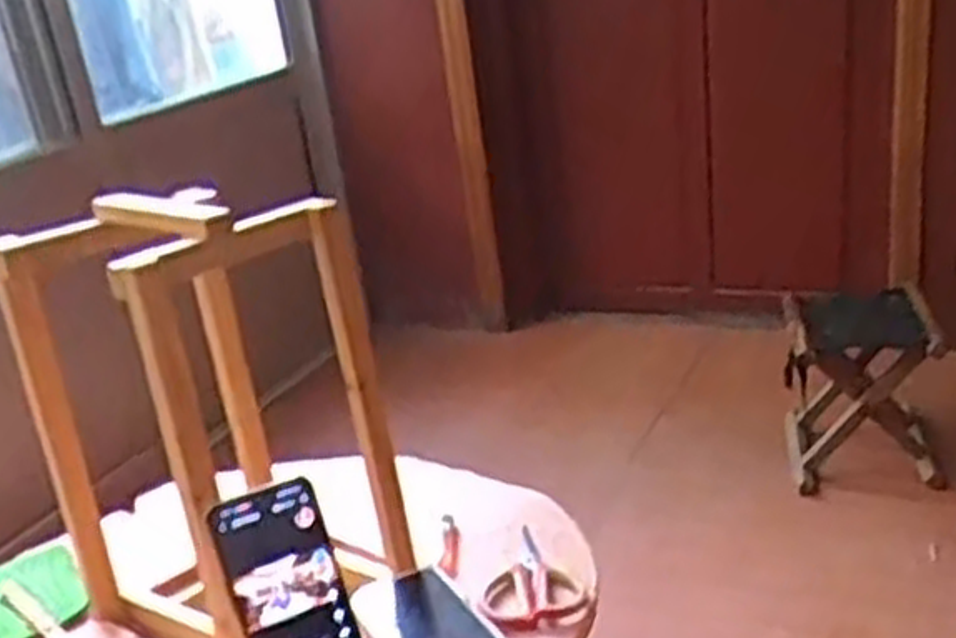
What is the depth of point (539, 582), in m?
0.959
